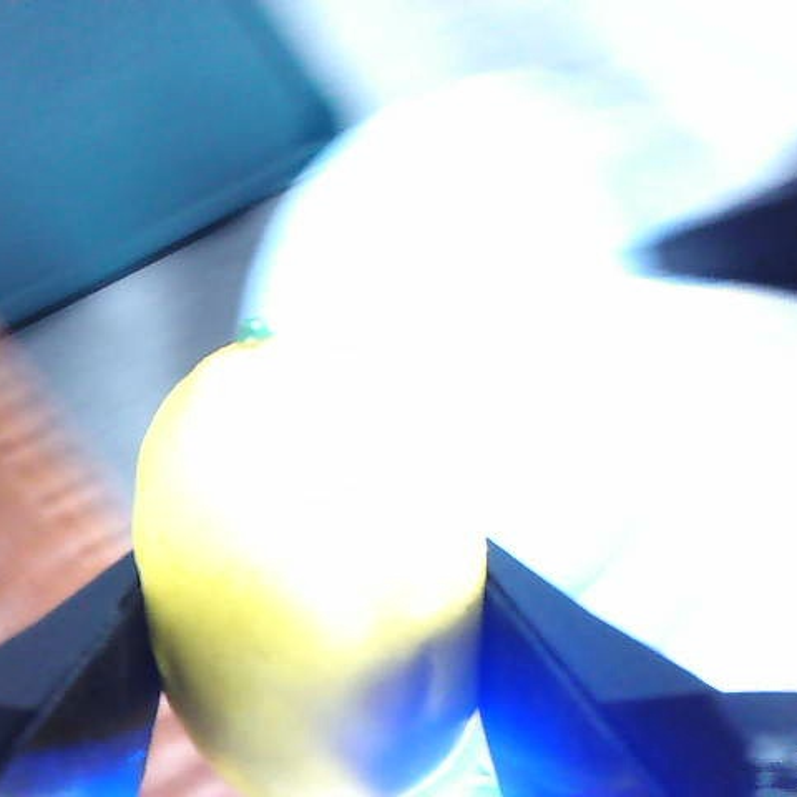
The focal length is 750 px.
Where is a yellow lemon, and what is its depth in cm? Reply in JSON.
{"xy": [309, 547], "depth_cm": 9.5}
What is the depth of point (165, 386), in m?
0.339
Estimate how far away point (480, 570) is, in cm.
10.9
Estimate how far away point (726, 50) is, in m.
0.569
